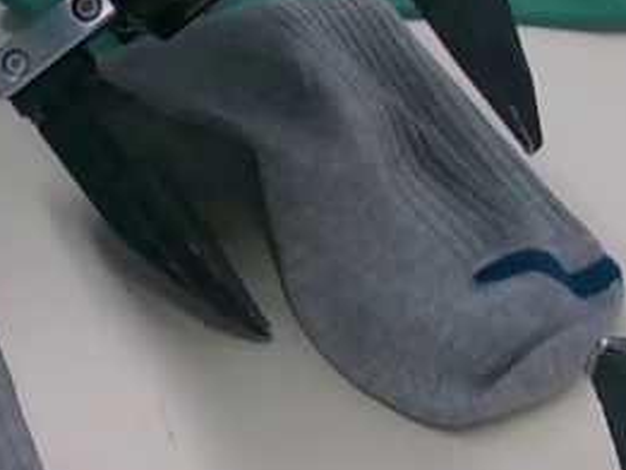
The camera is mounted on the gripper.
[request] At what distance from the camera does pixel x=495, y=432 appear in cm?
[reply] 21.3 centimetres
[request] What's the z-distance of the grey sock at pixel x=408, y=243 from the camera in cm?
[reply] 22.7 centimetres
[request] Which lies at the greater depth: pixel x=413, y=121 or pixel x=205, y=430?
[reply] pixel x=413, y=121
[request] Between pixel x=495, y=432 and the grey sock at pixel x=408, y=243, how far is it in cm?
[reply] 4.8 centimetres
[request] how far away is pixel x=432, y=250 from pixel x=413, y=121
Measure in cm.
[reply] 3.9 centimetres
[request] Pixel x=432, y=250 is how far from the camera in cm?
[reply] 22.8 centimetres
